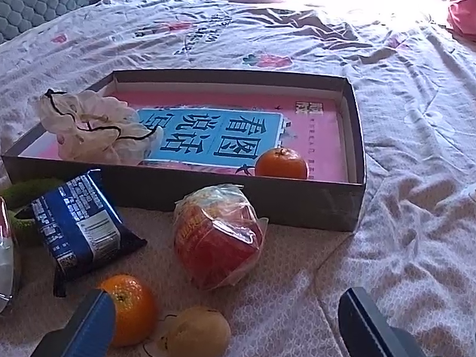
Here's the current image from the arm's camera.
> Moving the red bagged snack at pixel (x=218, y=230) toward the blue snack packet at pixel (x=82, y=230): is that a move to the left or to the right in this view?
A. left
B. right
A.
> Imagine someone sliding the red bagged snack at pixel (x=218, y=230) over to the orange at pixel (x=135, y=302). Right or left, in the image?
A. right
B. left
B.
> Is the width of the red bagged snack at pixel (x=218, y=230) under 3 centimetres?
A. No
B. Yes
A.
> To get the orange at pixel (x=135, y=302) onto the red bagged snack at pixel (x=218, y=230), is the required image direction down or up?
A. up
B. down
A.
